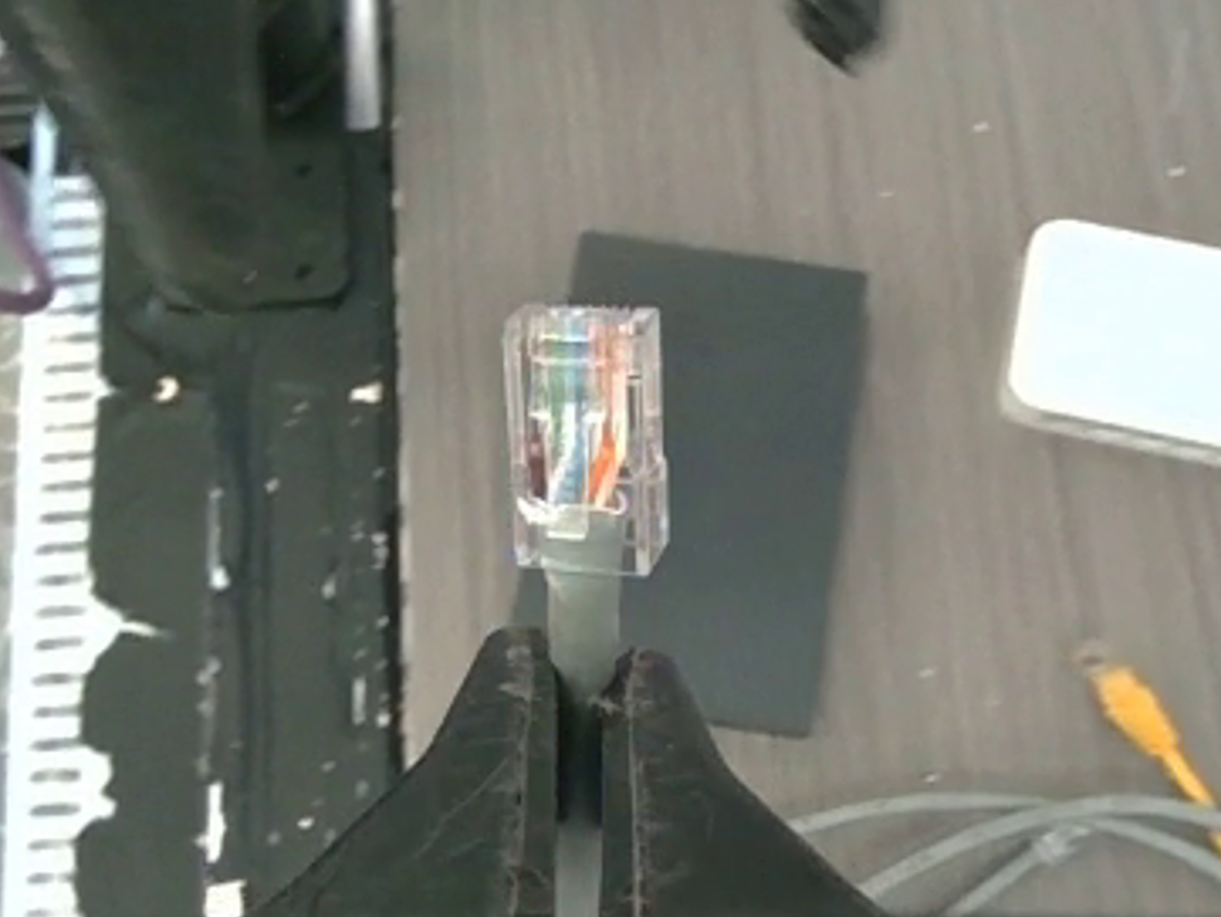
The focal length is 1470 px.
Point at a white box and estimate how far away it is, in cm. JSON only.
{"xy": [1168, 360], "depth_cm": 49.1}
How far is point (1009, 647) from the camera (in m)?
0.491
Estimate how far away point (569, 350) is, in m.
0.116
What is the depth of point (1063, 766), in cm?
48.2
